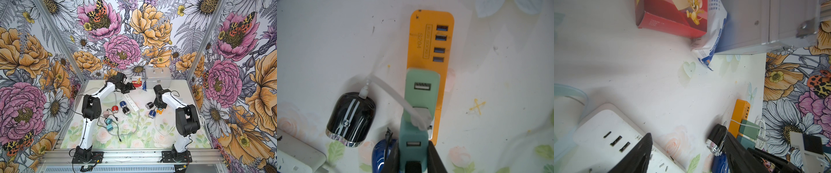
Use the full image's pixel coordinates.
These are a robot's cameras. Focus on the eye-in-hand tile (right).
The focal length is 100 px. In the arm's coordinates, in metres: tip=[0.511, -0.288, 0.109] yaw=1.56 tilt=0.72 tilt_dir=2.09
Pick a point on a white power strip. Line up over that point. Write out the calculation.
White power strip: pixel (606, 134)
Spot straight below the gripper: (656, 108)
Gap right in the picture ≈ -0.067 m
Gap up in the picture ≈ -0.006 m
Picture right, in the arm's axes = (cos(yaw), sin(yaw)) = (cos(1.56), sin(1.56)) = (0.011, 1.000)
Picture up, in the arm's axes = (-sin(yaw), cos(yaw)) = (-1.000, 0.011)
Move = gap right × picture right + gap up × picture up = -0.067 × (0.011, 1.000) + (-0.006) × (-1.000, 0.011) = (0.005, -0.067) m
New position = tip + move = (0.511, -0.288) + (0.005, -0.067) = (0.516, -0.355) m
Distance to move = √(0.005² + (-0.067)²) = 0.067 m
Lined up before the move (within 0.02 m)? 0.067 ≥ 0.02, so no
